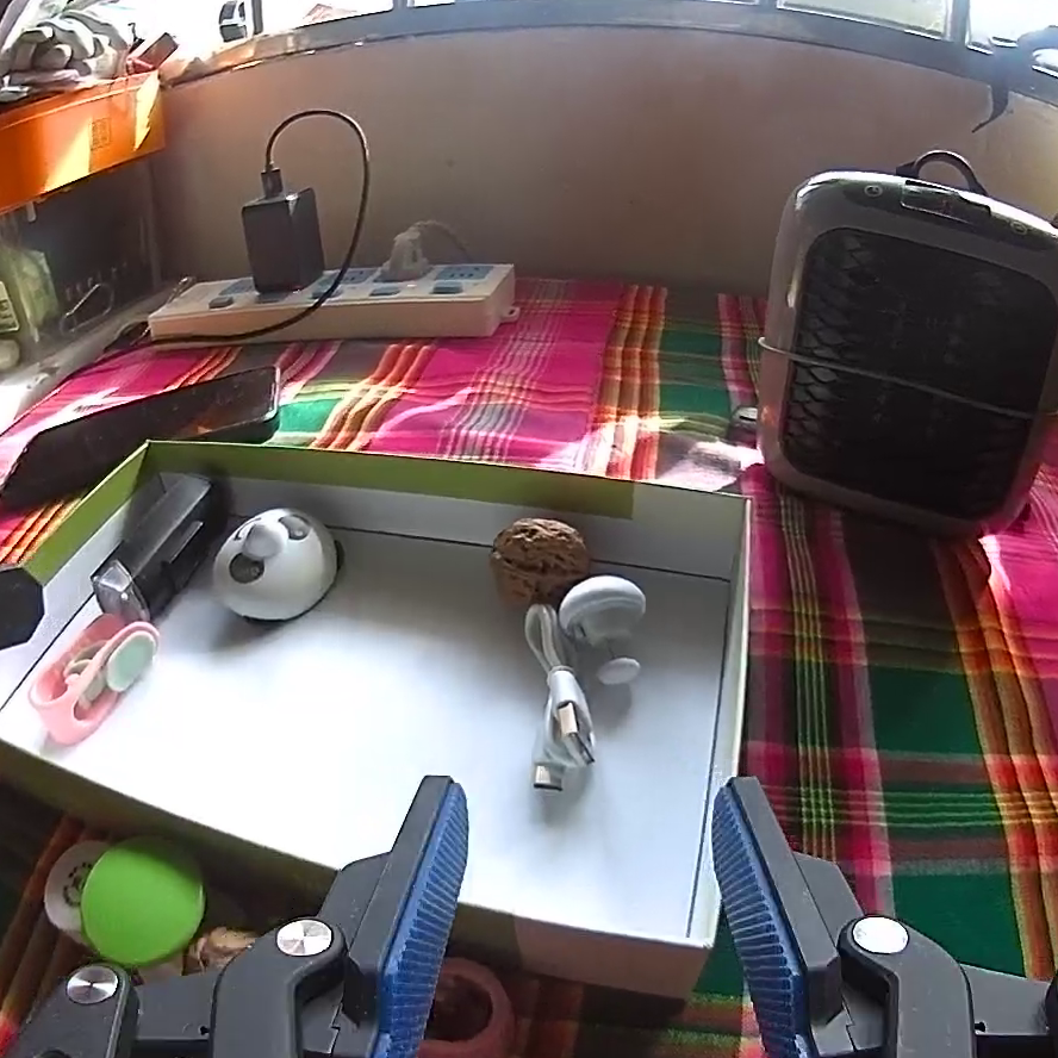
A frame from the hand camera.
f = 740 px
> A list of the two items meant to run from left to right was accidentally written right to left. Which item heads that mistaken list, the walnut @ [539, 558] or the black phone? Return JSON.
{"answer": "the walnut"}
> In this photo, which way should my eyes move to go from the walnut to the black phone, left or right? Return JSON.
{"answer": "left"}
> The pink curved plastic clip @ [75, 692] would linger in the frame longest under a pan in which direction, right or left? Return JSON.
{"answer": "left"}
